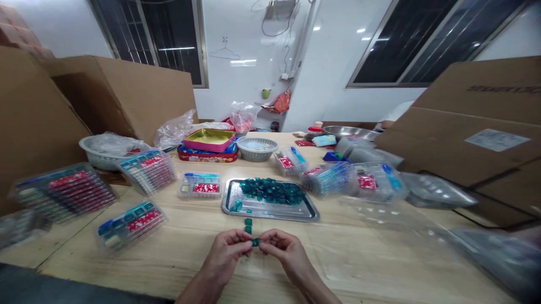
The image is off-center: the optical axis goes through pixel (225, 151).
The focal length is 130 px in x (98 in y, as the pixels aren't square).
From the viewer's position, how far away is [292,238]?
27.9 cm

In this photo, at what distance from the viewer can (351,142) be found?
2.521ft

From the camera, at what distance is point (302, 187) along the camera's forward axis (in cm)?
53.9

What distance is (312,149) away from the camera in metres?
0.895

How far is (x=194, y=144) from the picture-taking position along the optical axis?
71.5cm

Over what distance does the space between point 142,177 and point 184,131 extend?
0.463 metres

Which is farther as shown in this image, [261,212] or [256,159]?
[256,159]

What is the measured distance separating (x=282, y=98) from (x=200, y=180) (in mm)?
1740

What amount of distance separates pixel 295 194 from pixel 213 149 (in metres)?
0.437

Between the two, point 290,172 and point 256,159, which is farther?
point 256,159

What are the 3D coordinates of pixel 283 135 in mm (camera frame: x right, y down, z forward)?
(510, -186, 1162)

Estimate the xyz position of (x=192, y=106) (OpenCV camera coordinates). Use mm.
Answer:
(-284, -520, 1130)

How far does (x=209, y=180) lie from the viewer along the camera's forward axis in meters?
0.490

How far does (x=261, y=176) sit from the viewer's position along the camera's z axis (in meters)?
0.644

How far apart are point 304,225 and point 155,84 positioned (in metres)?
1.508

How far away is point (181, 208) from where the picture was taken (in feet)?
1.481

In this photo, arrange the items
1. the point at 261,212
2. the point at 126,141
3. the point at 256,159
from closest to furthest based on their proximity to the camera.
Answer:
the point at 261,212 → the point at 126,141 → the point at 256,159

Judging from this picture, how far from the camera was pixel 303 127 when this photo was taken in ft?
6.368

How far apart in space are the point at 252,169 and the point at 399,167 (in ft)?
2.276

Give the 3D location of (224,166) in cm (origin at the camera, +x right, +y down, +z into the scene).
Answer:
(-0.6, 10.9, 73.3)

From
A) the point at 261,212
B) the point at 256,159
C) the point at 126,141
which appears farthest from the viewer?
the point at 256,159

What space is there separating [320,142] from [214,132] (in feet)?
2.405

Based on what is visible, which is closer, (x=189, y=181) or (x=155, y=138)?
(x=189, y=181)
